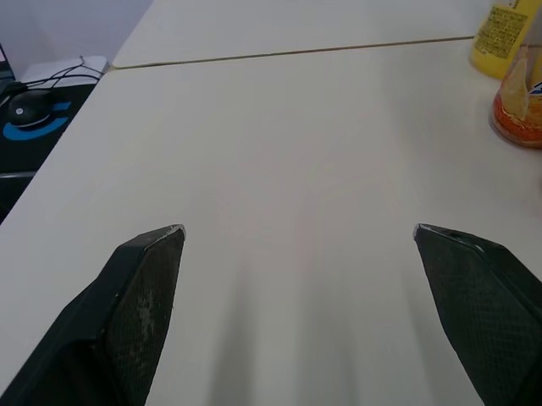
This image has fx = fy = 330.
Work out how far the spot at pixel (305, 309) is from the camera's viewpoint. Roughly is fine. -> 14 cm
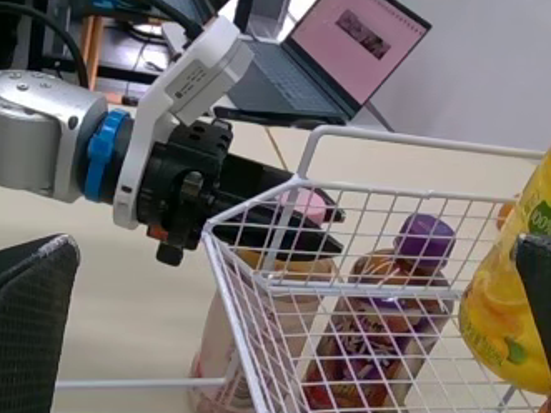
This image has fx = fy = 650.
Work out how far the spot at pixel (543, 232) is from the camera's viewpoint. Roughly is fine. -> 28 cm
